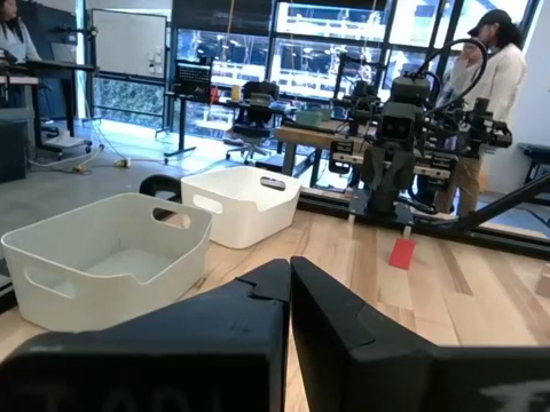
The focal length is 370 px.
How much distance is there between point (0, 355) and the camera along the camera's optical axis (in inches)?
11.65

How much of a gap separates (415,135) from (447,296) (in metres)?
0.237

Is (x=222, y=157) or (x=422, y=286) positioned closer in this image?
(x=422, y=286)

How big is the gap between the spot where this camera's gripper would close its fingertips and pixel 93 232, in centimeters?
39.9

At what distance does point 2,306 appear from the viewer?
1.131 ft

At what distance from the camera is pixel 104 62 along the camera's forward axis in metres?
4.579

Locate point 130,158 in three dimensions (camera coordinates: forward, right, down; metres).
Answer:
(3.871, -1.546, -0.506)

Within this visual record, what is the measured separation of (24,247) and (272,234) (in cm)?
36.8

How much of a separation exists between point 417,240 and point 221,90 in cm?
384.8

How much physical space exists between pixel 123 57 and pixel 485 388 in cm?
524.4

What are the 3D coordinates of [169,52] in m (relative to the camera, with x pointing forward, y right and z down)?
(4.429, -1.287, -1.865)

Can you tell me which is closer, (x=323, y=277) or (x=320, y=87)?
(x=323, y=277)

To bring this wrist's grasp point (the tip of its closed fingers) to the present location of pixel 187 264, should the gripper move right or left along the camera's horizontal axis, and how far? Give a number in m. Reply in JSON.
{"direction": "left", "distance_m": 0.101}

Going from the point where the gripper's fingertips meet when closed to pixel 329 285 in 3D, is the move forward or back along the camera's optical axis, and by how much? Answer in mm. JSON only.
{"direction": "back", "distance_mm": 25}

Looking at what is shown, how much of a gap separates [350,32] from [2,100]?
3.592 meters

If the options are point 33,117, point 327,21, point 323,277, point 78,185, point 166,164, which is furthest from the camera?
point 327,21

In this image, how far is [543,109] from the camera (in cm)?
385.0

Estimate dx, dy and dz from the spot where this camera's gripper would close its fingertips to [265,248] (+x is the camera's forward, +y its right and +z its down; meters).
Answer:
(0.464, -0.020, 0.046)

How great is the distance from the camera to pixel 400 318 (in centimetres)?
44.6

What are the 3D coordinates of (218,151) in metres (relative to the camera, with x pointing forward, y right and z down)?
(4.534, -0.701, -0.666)

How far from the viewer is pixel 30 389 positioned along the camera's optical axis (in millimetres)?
34

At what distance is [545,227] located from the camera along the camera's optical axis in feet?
10.941

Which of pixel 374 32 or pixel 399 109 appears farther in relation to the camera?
pixel 374 32

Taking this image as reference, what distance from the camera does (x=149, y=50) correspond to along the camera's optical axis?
447.6 cm

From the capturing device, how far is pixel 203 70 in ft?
13.146

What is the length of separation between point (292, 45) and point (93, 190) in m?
2.718

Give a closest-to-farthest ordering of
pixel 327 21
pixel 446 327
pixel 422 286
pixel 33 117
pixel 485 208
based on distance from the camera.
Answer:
pixel 446 327 → pixel 422 286 → pixel 485 208 → pixel 33 117 → pixel 327 21
